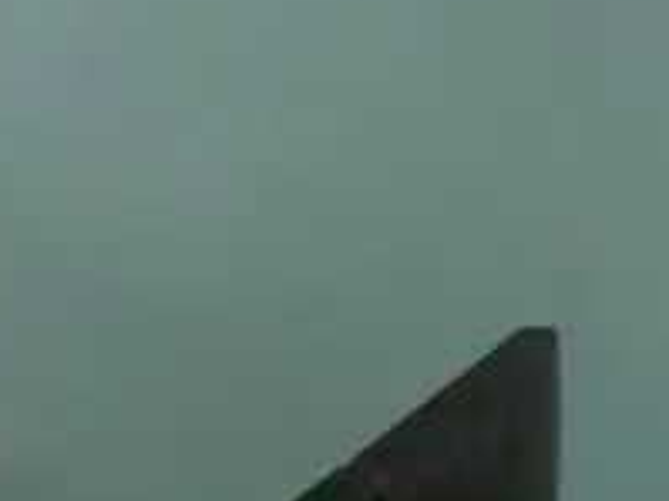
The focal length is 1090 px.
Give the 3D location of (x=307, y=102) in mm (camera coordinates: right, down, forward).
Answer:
(-5, -33, 249)

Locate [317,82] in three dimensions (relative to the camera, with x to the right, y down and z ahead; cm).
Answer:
(-0.3, -3.7, 24.9)

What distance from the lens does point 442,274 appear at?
0.240 meters

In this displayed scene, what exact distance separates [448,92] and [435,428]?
16.7 centimetres

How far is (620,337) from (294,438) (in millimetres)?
73

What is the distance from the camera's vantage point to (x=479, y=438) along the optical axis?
3.17 inches

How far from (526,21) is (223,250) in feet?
0.273

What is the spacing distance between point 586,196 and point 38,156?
12.1cm

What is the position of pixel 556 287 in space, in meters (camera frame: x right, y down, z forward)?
(0.048, 0.008, 0.234)

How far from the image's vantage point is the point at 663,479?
226 mm

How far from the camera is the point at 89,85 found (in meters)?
0.260

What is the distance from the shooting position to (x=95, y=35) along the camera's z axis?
0.855 ft

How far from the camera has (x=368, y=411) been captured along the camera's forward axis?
0.241 meters

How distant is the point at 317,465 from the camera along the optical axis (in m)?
0.243

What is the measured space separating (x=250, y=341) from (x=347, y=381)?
0.075 feet

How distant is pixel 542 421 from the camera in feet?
0.300

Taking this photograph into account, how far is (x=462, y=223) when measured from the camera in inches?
9.43

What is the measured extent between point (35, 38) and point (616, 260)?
5.45 inches
